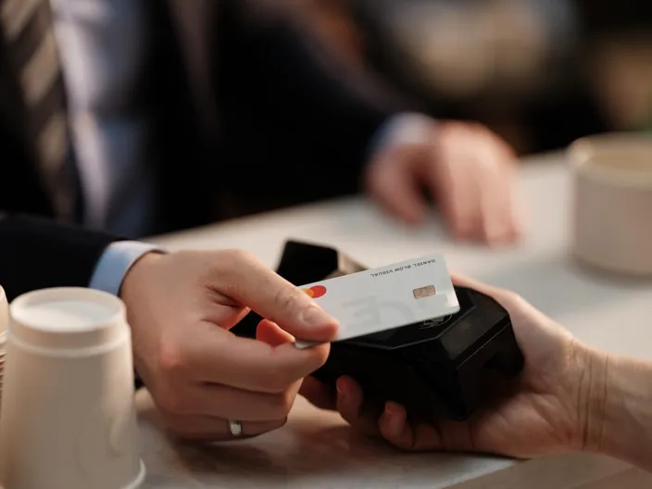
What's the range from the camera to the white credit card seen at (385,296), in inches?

Approximately 26.8 inches.

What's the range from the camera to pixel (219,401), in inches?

Approximately 27.2 inches.

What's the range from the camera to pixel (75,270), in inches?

Approximately 30.5 inches.

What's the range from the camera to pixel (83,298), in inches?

Approximately 25.9 inches.

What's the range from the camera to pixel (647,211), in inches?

Approximately 37.0 inches.

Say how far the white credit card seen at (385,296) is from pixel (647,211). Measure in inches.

That's roughly 12.8 inches.

